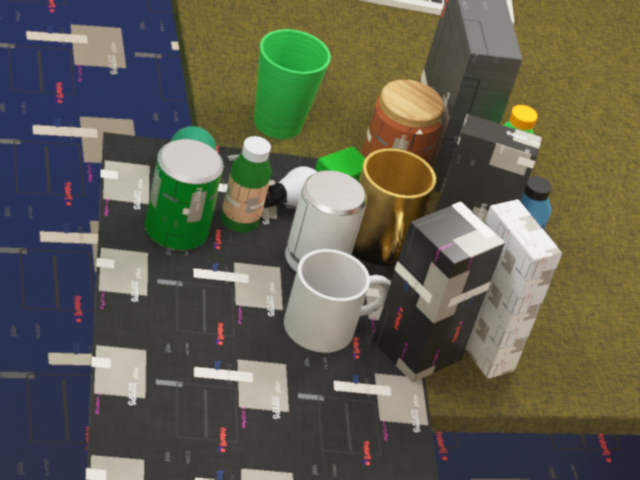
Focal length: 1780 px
(1) Depth of the can at [326, 216] from the viewer? I need it in feet.
Solution: Approximately 6.5 feet.
(2) In terms of depth, which comes first from the camera: the mug at [325, 314] or point [376, 81]?
Solution: The mug at [325, 314].
(3) Which one is closer to the lens, point [199, 82] or the box at [512, 289], in this image?
Solution: The box at [512, 289].
(4) I'm wondering how far the mug at [325, 314] is from the box at [512, 289]. I need it in feet.
Solution: Approximately 0.7 feet.
